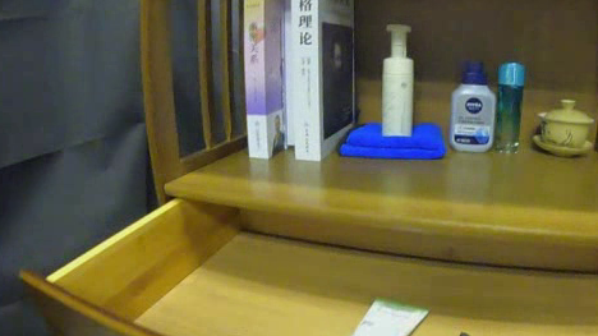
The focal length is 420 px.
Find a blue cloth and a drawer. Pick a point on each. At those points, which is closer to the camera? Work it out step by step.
Blue cloth: at (421, 146), depth ≈ 52.6 cm
Drawer: at (193, 280), depth ≈ 43.4 cm
Compare the depths: 43.4 < 52.6
Closer: drawer
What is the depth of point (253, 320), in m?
0.375
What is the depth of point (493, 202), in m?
0.384
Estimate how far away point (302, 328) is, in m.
0.366
